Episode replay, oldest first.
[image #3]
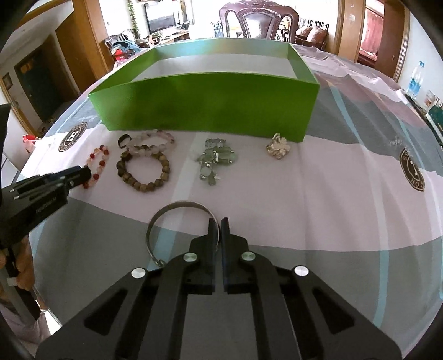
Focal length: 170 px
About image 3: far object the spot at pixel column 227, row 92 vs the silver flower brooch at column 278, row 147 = the silver flower brooch at column 278, row 147
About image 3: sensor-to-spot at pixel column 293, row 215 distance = 13.0 centimetres
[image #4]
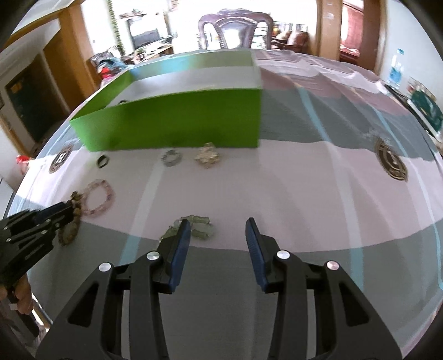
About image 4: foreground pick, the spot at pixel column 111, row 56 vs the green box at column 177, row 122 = the green box at column 177, row 122
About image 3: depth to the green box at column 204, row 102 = 15.6 centimetres
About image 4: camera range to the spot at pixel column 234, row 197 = 15.8 centimetres
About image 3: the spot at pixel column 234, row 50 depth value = 25.3 centimetres
